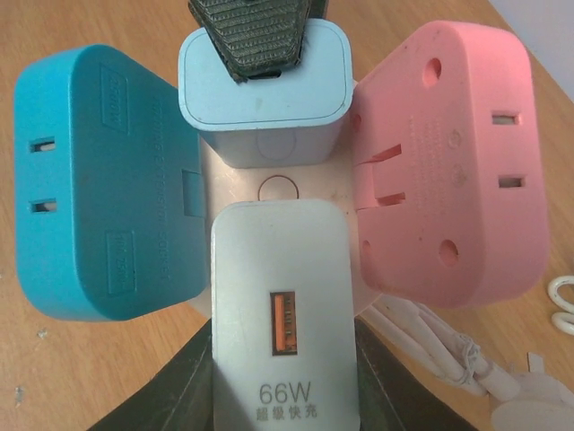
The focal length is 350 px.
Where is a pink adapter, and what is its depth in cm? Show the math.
Position in the image: (449, 186)
Edge pixels: (431, 23), (460, 305)
Apparent size = sqrt((460 - 431)**2 + (305 - 23)**2) = 283 px
True size ~ 6.1 cm
Depth = focal length * true size / apparent size = 350 * 6.1 / 283 = 7.5 cm
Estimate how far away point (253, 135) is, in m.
0.092
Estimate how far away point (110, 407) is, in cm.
18.9
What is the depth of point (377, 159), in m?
0.106
